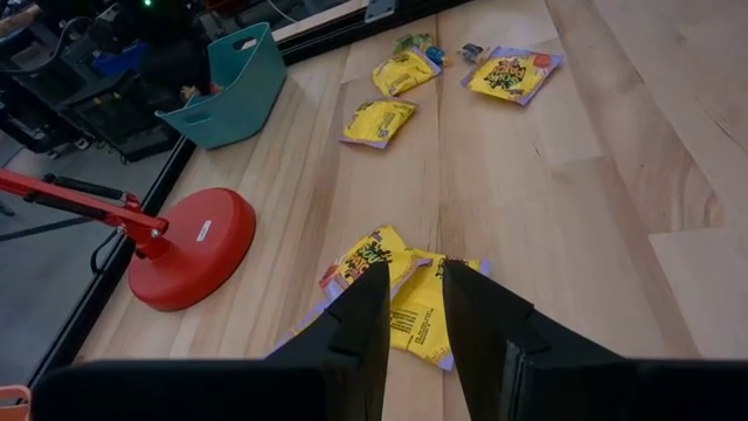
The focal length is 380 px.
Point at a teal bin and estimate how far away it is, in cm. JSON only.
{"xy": [222, 117], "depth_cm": 50.6}
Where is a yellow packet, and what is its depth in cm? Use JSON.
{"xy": [409, 69], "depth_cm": 47.5}
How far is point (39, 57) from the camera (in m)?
3.090
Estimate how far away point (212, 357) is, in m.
0.322
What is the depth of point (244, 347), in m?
0.315
